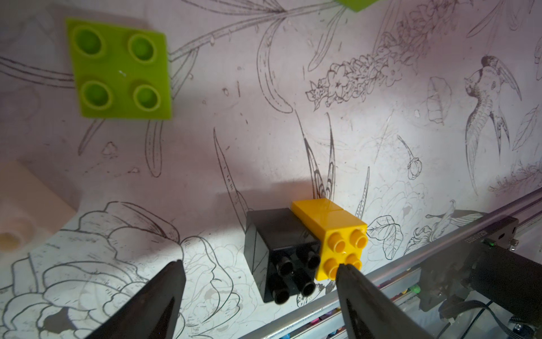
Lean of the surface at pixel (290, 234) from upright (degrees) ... 0
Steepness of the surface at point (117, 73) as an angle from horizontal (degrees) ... 1
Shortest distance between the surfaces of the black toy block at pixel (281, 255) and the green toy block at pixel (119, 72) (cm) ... 6.9
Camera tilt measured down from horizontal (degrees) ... 62
